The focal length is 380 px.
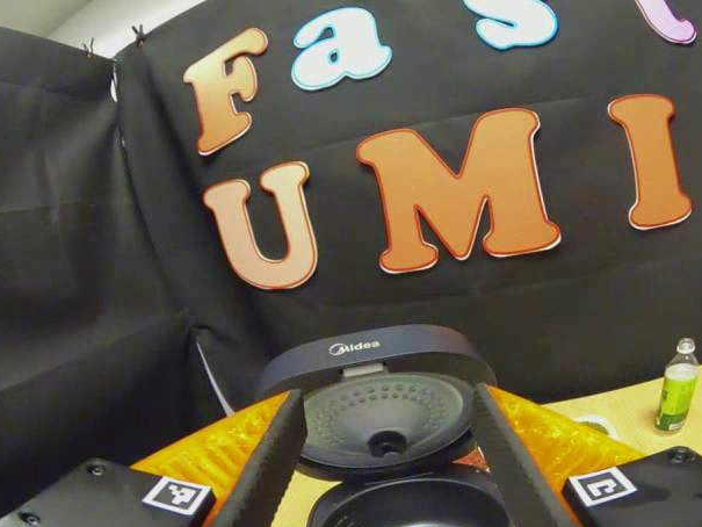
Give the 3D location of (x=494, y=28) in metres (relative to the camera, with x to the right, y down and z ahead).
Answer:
(0.279, -0.522, 0.550)

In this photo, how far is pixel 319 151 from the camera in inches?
29.56

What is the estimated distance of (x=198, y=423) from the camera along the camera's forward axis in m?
0.98

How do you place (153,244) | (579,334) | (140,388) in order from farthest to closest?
(153,244) → (140,388) → (579,334)

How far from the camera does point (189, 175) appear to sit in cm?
93.7

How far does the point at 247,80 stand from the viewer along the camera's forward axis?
0.78m

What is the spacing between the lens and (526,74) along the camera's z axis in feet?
1.82

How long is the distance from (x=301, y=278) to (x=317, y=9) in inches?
28.74

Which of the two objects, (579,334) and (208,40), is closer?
(579,334)

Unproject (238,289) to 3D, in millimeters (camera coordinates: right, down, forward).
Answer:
(-317, 86, 1008)

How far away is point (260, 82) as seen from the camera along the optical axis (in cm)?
77.0

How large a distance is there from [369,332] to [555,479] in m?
0.21

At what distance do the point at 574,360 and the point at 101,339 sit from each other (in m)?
1.05

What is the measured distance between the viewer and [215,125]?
0.84m

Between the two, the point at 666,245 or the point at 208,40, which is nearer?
the point at 666,245

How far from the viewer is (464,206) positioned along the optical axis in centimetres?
66.0

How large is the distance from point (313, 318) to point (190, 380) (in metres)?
0.49

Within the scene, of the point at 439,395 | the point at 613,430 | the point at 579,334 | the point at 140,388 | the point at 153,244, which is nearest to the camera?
the point at 439,395

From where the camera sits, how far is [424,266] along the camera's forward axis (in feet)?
2.36

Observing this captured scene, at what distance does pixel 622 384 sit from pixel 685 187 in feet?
1.61

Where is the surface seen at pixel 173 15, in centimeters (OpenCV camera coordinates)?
(-59.2, -87.9, 83.0)

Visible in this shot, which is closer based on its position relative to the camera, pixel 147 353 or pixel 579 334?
pixel 579 334

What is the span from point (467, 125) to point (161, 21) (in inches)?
41.76
